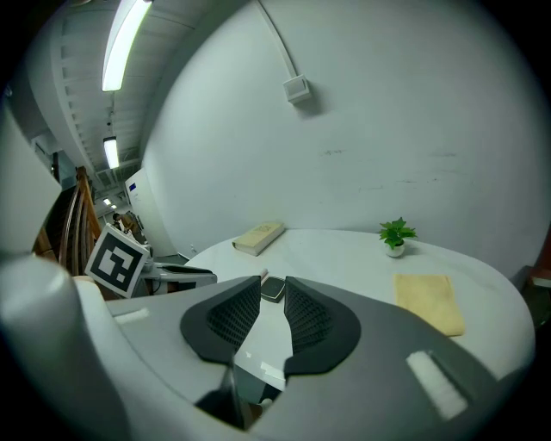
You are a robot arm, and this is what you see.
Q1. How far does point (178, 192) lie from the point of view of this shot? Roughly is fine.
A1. 121cm.

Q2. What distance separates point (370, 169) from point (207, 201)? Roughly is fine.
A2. 104cm.

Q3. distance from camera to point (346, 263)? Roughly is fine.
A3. 35cm.

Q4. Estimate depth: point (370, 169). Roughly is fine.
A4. 39cm.

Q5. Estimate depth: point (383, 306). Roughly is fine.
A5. 5cm.

